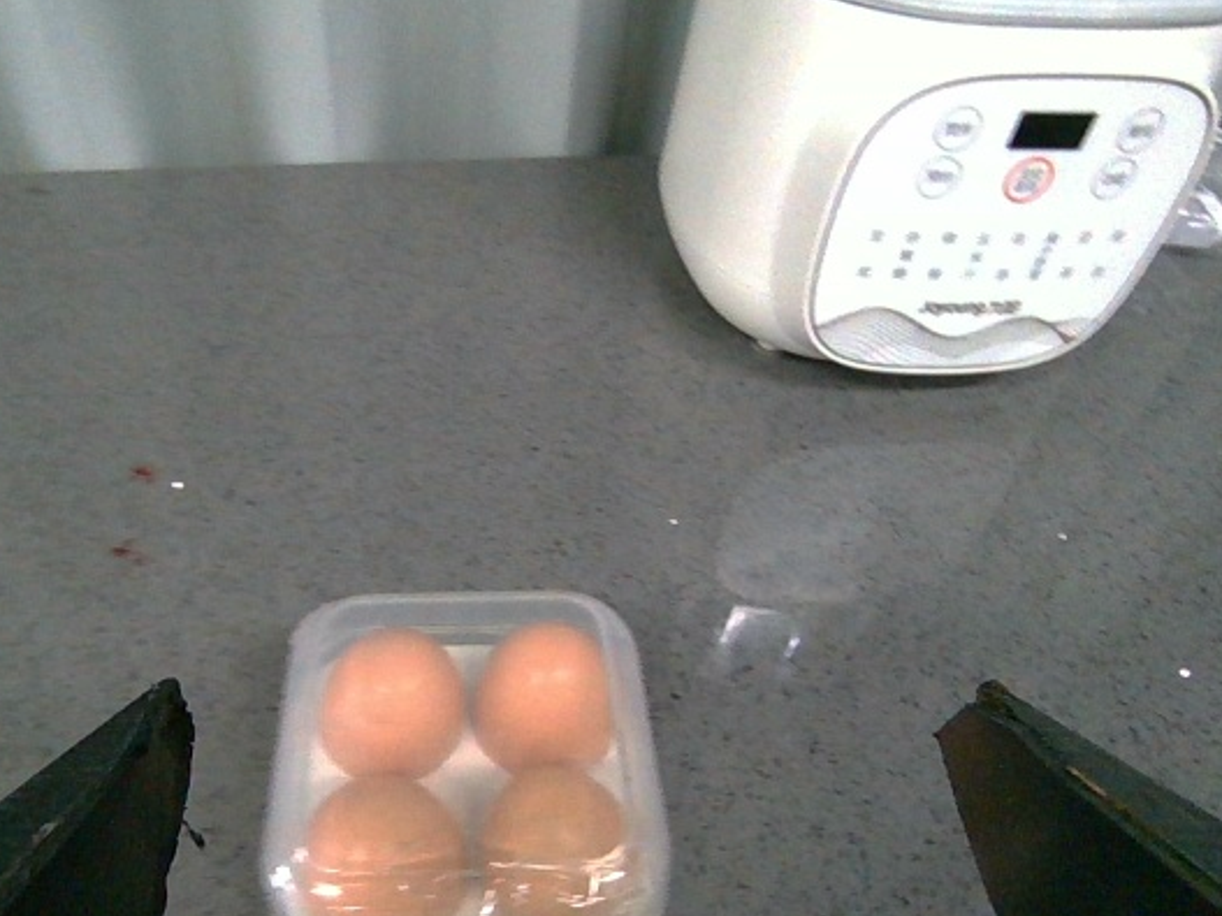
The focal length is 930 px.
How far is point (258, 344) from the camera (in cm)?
44.9
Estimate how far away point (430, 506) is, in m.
0.373
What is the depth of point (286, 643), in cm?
32.2
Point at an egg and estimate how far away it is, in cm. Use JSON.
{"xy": [395, 692], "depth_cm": 24.4}
